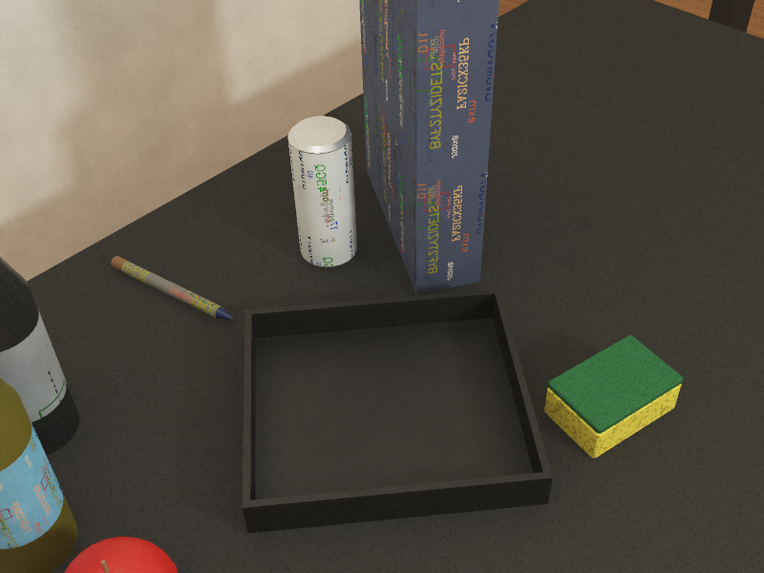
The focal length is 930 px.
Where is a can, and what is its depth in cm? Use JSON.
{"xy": [324, 190], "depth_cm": 78.5}
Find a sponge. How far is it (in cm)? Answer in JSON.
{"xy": [612, 395], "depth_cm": 68.5}
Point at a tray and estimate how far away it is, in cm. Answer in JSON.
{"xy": [386, 413], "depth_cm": 72.1}
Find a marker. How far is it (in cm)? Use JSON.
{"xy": [171, 288], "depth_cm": 81.9}
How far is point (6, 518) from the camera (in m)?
0.578
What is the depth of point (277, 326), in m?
0.775
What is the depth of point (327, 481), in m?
0.675
